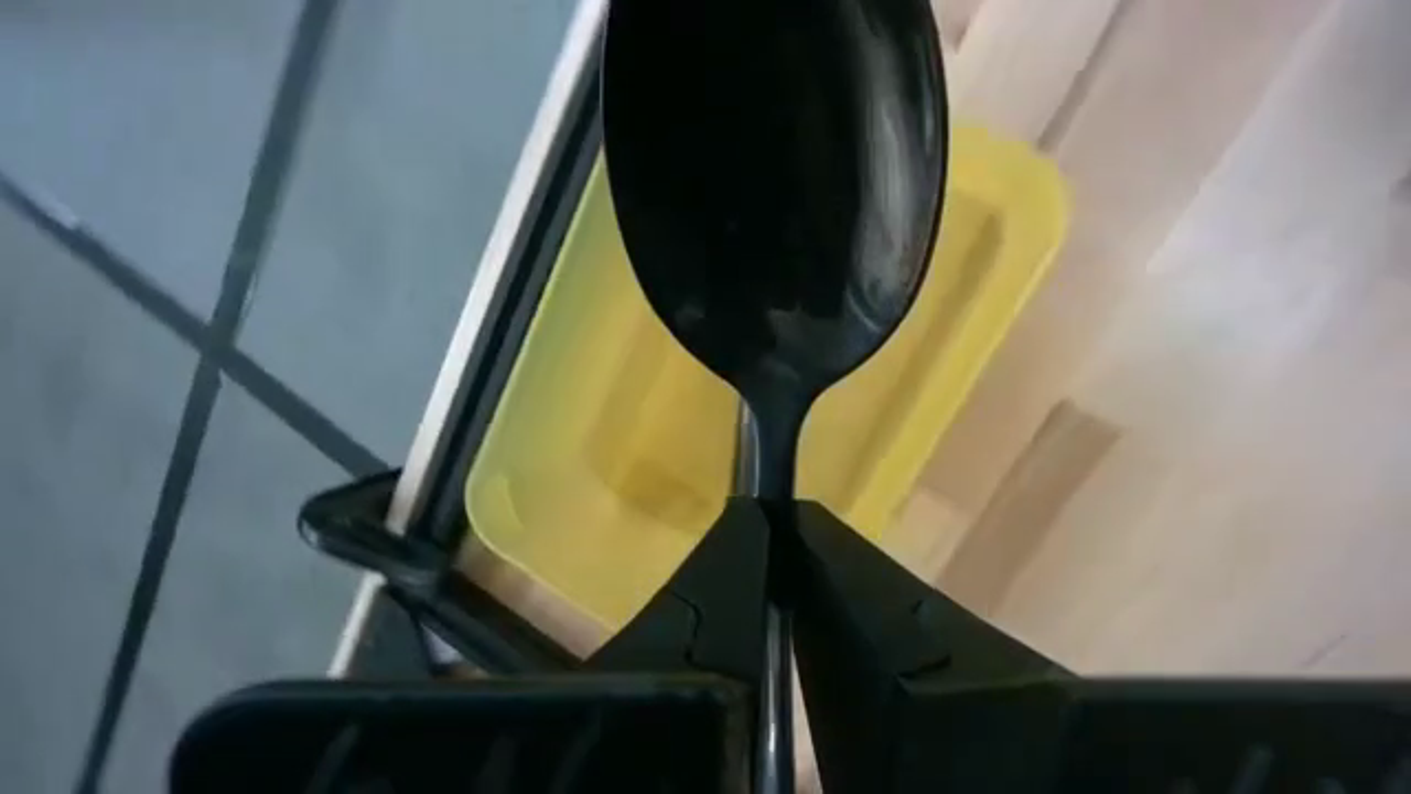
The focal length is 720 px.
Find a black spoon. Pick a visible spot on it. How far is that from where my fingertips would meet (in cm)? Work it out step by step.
Where the fingertips would meet: pixel (778, 528), depth ~ 11.0 cm
Black spoon: pixel (772, 190), depth ~ 9.1 cm
Ahead = object depth - fingertip depth = 9.1 - 11.0 = -1.9 cm
Right of the fingertips ~ -0.2 cm
Down from the fingertips ~ -4.6 cm
Total distance = sqrt(ahead**2 + right**2 + down**2) = sqrt((-1.9)**2 + (-0.2)**2 + (-4.6)**2) = 5.0 cm
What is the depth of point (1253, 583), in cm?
23.1
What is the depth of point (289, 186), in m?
1.402
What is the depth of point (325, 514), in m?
0.323
